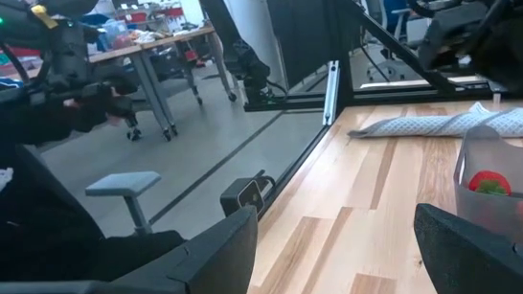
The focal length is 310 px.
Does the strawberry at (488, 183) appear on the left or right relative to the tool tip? Right.
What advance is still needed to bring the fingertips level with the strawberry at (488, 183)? Around 196 mm.
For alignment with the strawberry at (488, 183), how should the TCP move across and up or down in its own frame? Right: 176 mm and down: 76 mm.
